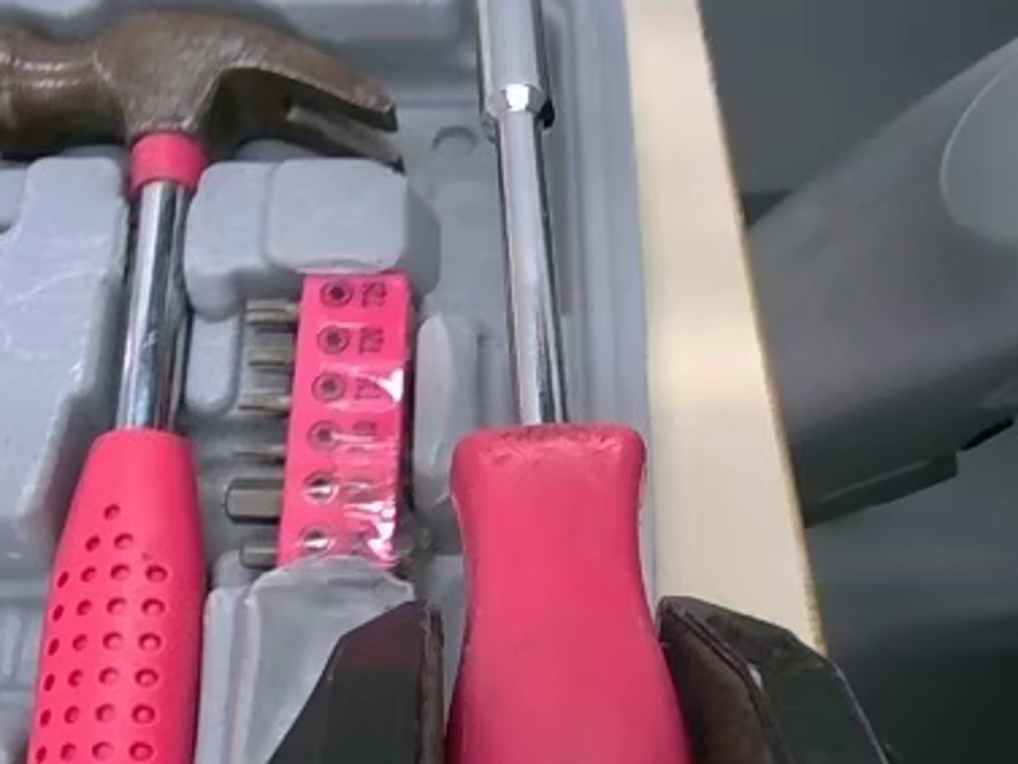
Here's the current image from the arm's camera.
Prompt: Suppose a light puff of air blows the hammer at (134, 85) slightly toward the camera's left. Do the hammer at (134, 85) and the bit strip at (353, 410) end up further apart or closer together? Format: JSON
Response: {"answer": "further apart"}

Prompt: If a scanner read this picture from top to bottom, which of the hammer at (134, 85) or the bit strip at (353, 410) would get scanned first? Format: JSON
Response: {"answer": "the hammer"}

